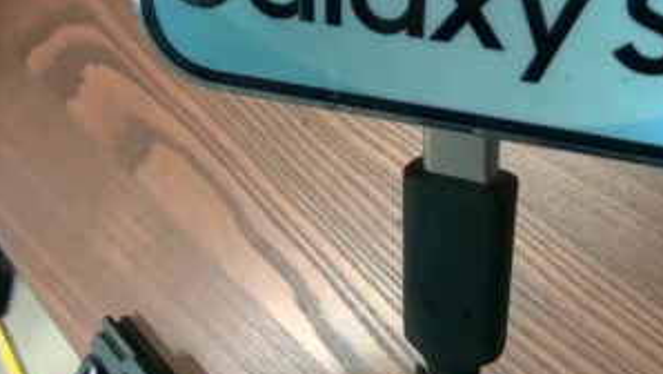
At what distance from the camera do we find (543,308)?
359 millimetres

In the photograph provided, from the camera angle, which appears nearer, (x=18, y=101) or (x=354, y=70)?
(x=354, y=70)

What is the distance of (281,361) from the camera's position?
0.464m

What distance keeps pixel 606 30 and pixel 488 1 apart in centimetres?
1.0

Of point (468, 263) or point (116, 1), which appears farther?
point (116, 1)

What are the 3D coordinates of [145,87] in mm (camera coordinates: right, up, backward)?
(-143, 79, -599)

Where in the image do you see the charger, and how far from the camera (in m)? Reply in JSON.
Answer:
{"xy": [459, 250], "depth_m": 0.083}

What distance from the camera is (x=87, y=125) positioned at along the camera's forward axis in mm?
642

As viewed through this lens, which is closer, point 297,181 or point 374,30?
point 374,30

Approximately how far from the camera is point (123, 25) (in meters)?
0.634

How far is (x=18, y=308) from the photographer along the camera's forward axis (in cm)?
210.8

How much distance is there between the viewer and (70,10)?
0.691 meters

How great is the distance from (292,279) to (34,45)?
1.318ft

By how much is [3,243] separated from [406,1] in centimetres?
69.6

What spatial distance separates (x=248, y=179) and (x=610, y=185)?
0.254m

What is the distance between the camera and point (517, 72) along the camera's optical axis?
0.202 feet

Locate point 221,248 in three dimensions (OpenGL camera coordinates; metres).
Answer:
(-0.072, -0.041, -0.515)

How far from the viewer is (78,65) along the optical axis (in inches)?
26.17
